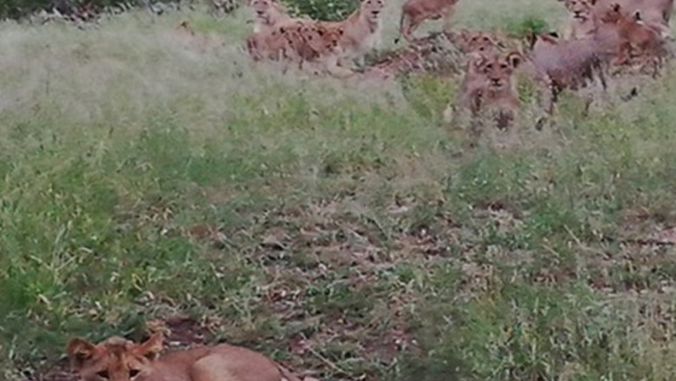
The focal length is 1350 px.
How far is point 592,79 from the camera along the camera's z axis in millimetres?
11509

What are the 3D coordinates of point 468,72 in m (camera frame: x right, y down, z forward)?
(1.03, -0.93, 10.63)

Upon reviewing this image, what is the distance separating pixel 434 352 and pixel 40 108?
19.9 ft

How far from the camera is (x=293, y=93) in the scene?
1157 centimetres

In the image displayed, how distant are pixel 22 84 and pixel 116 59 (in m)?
2.77

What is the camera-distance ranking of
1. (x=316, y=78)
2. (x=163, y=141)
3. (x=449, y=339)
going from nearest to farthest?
1. (x=449, y=339)
2. (x=163, y=141)
3. (x=316, y=78)

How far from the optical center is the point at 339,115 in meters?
10.3

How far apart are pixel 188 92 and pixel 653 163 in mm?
4865

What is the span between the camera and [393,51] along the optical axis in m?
16.0

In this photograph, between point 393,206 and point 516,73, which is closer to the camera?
point 393,206

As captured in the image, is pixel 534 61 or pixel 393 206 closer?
pixel 393 206

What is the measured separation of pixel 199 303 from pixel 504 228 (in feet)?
5.76

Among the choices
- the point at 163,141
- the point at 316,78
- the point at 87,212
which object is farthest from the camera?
the point at 316,78

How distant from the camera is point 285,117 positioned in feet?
33.6

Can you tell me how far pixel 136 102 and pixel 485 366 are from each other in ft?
21.2

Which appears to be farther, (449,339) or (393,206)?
(393,206)

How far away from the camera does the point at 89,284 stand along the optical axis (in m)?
5.92

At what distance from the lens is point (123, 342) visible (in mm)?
4336

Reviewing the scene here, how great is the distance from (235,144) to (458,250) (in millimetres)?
2887

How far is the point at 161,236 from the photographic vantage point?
21.7ft

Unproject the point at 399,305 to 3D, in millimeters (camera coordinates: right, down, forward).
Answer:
(257, 480, 5670)

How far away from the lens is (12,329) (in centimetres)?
535

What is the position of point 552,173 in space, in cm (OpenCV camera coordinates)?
(126, -10, 789)
